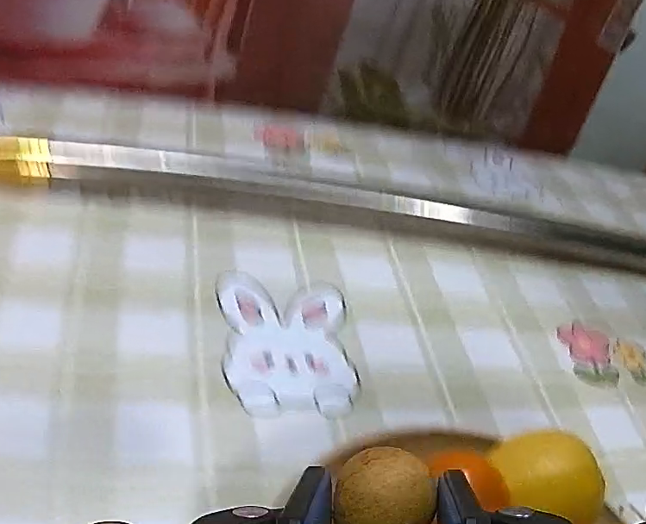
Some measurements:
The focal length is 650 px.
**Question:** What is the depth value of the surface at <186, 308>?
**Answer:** Approximately 0.324 metres.

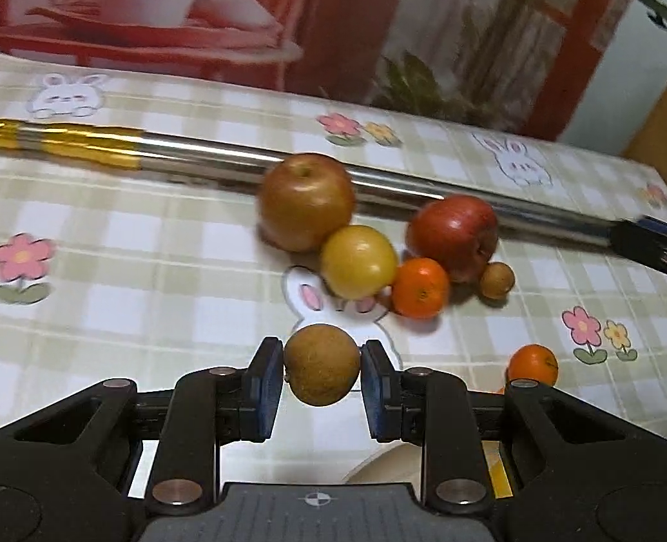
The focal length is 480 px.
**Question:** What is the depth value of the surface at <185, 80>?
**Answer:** Approximately 0.433 metres.

